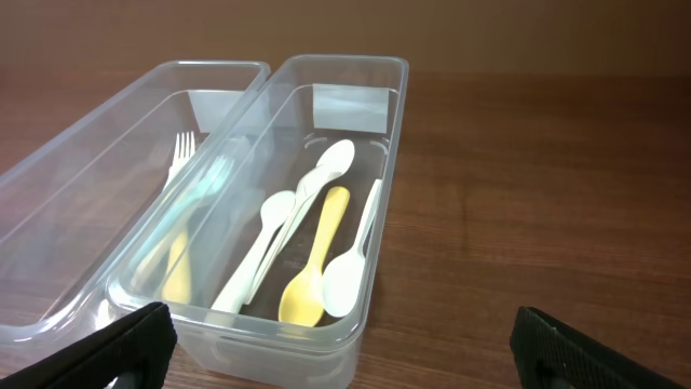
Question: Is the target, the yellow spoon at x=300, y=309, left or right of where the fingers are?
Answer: left

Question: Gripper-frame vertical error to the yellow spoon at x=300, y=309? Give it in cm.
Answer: down by 10.9 cm

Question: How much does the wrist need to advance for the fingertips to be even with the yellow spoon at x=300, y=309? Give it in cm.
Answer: 12.2 cm

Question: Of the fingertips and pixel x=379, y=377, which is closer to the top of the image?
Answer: the fingertips

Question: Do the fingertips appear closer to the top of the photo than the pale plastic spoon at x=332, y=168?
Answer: no

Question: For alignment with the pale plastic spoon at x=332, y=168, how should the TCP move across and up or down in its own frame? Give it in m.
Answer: left by 0.013 m and down by 0.059 m

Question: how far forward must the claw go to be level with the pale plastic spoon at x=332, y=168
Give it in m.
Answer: 0.276 m

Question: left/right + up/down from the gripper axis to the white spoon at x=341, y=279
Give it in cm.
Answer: left by 0.2 cm and down by 10.0 cm

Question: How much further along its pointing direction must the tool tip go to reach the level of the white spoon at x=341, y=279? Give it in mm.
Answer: 145 mm

